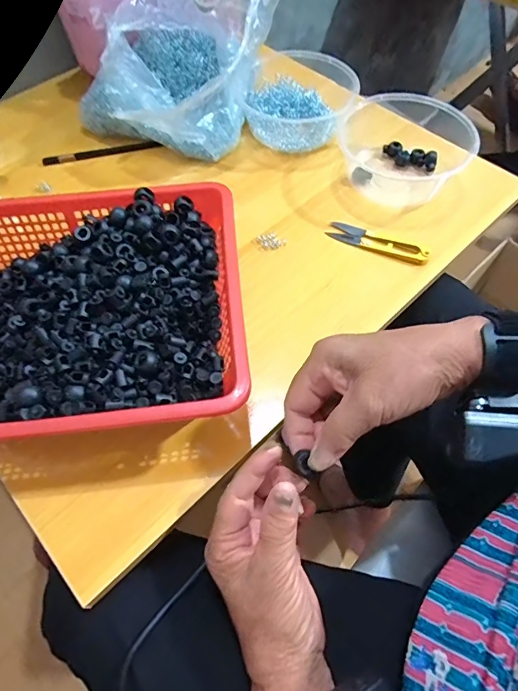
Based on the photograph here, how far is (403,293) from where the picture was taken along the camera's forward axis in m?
0.42

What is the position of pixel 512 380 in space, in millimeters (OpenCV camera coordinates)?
(150, 21, 251)

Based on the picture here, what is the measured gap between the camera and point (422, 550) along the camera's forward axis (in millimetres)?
396

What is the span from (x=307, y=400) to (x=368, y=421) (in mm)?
50

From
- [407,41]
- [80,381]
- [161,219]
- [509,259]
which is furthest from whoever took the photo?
[407,41]

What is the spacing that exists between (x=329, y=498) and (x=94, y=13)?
2.362 ft

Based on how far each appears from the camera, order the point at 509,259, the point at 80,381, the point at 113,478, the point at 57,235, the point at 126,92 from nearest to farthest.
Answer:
1. the point at 80,381
2. the point at 113,478
3. the point at 57,235
4. the point at 126,92
5. the point at 509,259

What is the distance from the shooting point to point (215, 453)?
389 millimetres

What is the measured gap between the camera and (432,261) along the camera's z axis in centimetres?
43.0

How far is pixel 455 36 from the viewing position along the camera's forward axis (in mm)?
1387

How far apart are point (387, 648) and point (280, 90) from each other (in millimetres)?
594

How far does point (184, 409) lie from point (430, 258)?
29.7 centimetres

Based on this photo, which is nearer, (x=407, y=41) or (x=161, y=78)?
(x=161, y=78)

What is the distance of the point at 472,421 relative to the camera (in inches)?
9.81

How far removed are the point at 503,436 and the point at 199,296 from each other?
240 millimetres

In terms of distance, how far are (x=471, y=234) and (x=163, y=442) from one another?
1.242 feet

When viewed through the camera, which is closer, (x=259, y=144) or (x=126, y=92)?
(x=126, y=92)

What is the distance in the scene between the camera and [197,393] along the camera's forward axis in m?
0.31

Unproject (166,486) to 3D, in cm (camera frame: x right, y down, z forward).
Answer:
(-7.1, 10.8, 32.8)

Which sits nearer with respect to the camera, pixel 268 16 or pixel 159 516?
pixel 159 516

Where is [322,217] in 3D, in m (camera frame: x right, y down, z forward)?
(0.070, -0.141, 0.472)

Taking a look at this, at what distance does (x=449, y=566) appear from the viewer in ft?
0.91

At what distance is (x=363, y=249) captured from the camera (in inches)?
17.40
